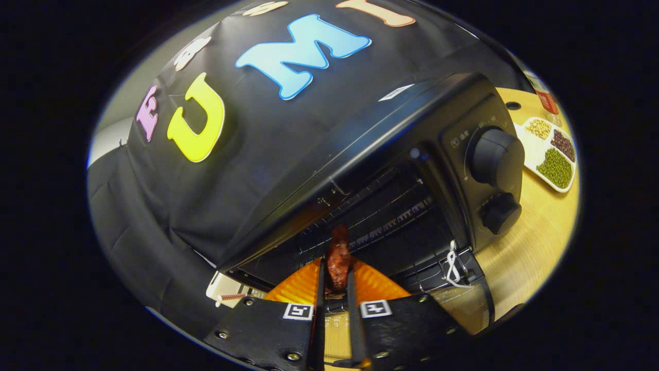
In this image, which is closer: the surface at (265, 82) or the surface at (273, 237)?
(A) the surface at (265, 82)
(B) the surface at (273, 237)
(B) the surface at (273, 237)
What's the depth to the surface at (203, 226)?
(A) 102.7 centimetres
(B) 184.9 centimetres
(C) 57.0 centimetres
(C) 57.0 centimetres
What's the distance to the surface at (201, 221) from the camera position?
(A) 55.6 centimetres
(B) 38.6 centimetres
(A) 55.6 centimetres
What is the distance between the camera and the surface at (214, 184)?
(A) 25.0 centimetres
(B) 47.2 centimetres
(B) 47.2 centimetres
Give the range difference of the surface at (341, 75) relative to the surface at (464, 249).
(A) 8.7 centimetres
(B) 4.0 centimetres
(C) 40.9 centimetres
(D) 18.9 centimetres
(D) 18.9 centimetres
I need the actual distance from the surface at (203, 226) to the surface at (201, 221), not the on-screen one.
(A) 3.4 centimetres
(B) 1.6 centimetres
(A) 3.4 centimetres
